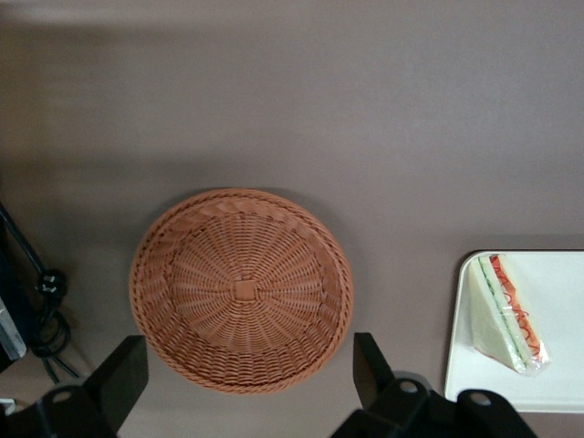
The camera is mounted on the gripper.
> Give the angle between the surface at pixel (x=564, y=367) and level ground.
1 degree
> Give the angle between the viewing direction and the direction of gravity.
15 degrees
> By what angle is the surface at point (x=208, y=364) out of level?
57 degrees
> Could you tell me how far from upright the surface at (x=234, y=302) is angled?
86 degrees
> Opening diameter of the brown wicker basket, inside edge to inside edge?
0.27 meters
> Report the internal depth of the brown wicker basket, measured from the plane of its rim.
0.05 meters
